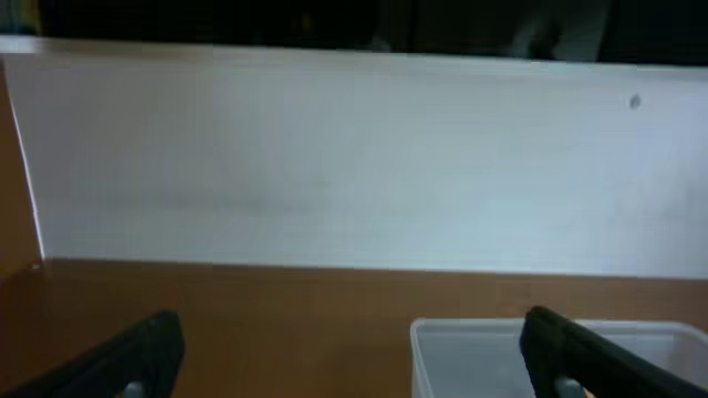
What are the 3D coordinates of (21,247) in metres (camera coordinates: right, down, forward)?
(-0.580, 0.084, 0.622)

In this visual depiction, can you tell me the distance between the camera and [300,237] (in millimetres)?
669

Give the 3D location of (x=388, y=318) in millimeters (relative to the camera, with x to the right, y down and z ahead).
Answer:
(54, 181, 543)

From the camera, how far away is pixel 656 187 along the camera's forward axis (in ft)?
2.121

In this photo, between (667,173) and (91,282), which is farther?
(667,173)

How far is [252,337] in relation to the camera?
0.489 meters

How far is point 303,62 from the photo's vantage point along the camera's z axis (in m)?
0.580

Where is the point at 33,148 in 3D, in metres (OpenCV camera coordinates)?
(-0.550, -0.087, 0.612)

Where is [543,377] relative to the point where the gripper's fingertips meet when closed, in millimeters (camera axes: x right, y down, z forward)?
(47, 9, -9)

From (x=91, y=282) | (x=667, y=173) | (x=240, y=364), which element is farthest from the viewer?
(x=667, y=173)

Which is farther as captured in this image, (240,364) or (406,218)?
(406,218)

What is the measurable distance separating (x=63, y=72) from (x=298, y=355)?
0.577 meters

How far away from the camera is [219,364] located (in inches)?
17.37

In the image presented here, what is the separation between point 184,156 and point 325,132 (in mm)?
249

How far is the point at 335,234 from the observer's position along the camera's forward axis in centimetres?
66.9

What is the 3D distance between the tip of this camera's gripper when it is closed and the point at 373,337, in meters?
0.436

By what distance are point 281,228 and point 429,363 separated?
0.370m

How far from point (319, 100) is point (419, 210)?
10.42 inches

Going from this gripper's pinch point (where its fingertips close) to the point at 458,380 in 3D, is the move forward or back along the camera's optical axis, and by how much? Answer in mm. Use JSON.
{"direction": "forward", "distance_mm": 303}

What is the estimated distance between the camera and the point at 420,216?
66.2cm

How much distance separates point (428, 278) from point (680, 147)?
0.499 m

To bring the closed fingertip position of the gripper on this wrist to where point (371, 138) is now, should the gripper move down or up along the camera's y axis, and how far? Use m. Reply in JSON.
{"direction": "up", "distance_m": 0.138}

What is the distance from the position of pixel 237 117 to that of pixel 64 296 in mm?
390

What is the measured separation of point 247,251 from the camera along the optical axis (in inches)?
26.60

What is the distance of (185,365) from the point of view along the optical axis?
1.433 feet

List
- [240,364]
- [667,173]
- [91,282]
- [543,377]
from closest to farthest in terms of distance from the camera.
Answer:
[543,377] → [240,364] → [91,282] → [667,173]
